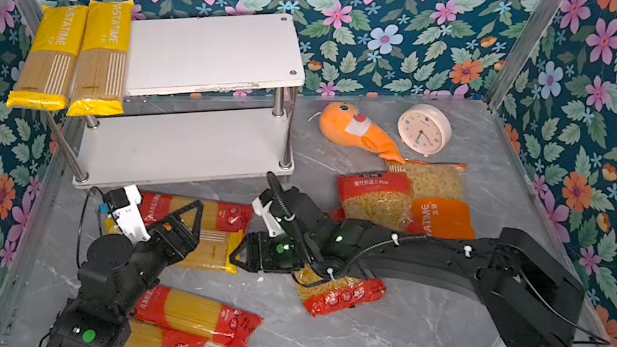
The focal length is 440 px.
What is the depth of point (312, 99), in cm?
126.3
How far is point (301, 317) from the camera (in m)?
0.86
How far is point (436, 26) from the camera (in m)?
1.09
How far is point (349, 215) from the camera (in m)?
0.93
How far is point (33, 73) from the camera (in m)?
0.76
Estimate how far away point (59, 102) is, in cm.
73.1
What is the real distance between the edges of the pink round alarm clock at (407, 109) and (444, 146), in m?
0.12
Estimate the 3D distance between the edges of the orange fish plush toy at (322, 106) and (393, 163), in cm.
21.9
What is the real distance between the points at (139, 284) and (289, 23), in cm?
56.1
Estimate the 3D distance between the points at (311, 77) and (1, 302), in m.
0.91
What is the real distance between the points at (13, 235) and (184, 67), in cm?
59.9
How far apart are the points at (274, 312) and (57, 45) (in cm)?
65.3
